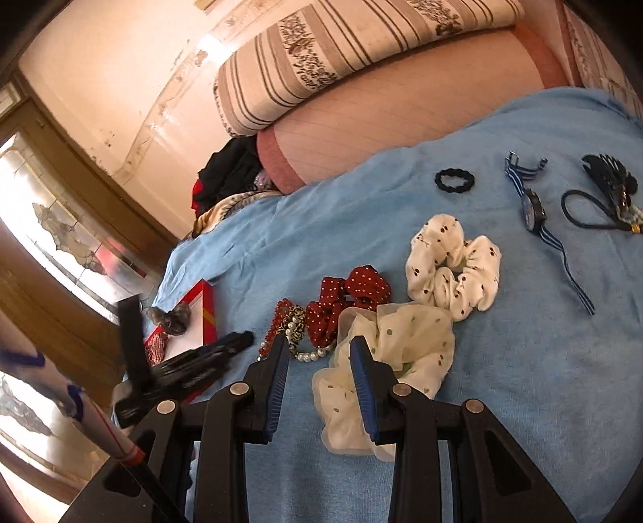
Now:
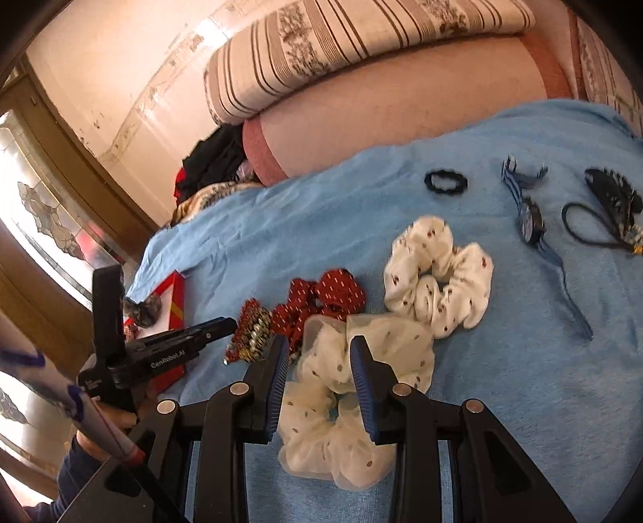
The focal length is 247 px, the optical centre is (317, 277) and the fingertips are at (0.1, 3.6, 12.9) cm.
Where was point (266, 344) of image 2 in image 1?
[301, 337]
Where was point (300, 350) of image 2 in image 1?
[335, 340]
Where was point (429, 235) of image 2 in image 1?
[443, 231]
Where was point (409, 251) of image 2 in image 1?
[426, 245]
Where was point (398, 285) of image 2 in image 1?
[418, 276]
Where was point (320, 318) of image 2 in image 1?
[352, 310]
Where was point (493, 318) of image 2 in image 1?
[503, 300]
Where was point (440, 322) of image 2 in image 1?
[457, 306]
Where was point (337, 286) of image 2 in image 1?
[365, 281]
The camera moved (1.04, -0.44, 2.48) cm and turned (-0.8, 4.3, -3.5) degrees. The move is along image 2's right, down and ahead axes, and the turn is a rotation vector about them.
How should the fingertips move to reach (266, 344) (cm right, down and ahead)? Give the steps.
Same point in image 1: (301, 337)
Lens distortion: too large to triangulate
Depth by eye: about 24.7 cm
Right of the camera: about -5.3 cm
Down from the camera: about 6.9 cm
Offset = (right, down, depth) - fingertips = (-5.3, 6.9, 24.7) - (0.1, 3.6, 12.9) = (-5.4, 3.3, 11.8) cm
Between the fingers? no
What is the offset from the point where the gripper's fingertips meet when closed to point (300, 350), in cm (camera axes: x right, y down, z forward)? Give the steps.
Same point in image 1: (335, 340)
Lens distortion: small
Corrected for the turn = (335, 340) rotated by (0.8, -4.3, 3.5) degrees = (313, 337)
Shift in x = 313 - 300 = 13 px
Pixels from centre = 313 - 317 = -4 px
Depth = (focal length * move right - pixels from centre * move ahead) / shift = (247 * 1.04 - (-4) * 2.48) / 13 = (256.88 - (-9.92)) / 13 = 266.8 / 13 = 20.5 cm
Right of the camera = (x - centre x) * depth / focal length = (300 - 317) * 20.5 / 247 = -1.4 cm
Down from the camera = (y - centre y) * depth / focal length = (350 - 277) * 20.5 / 247 = 6.1 cm
Offset = (right, down, depth) - fingertips = (-1.4, 6.1, 20.5) - (0.1, 3.6, 12.9) = (-1.5, 2.5, 7.6) cm
Between the fingers? no
